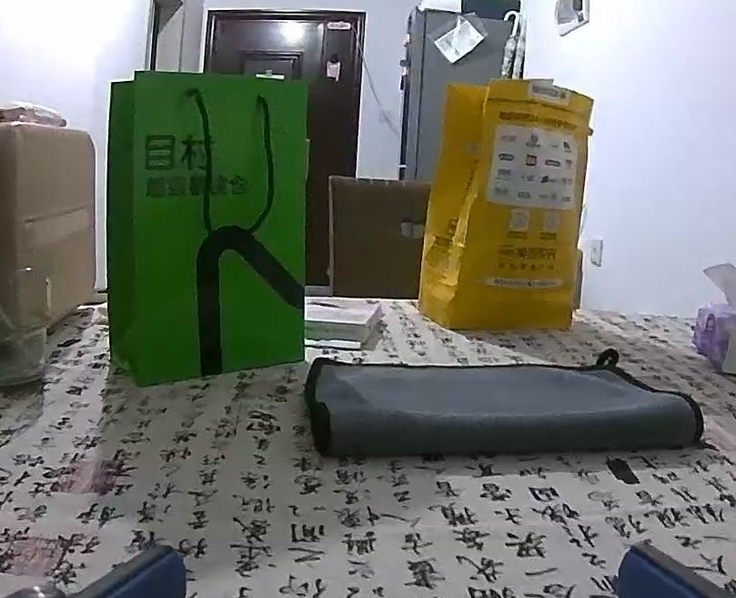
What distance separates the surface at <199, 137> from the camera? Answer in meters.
0.563 m.

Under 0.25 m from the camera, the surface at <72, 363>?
No.

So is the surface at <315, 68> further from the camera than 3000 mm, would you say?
Yes.

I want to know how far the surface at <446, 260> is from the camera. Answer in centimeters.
85.2 cm.

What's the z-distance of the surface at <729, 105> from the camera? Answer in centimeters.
140.1 cm.

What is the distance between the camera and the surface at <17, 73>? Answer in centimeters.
271.5 cm.

